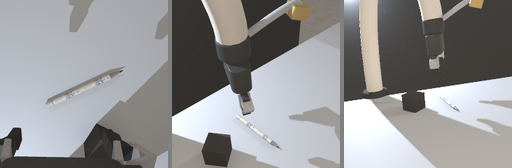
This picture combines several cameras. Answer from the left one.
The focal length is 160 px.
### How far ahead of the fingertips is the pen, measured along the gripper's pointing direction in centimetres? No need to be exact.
9 cm

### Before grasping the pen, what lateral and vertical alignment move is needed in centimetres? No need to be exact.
Right by 3 cm, then up by 2 cm

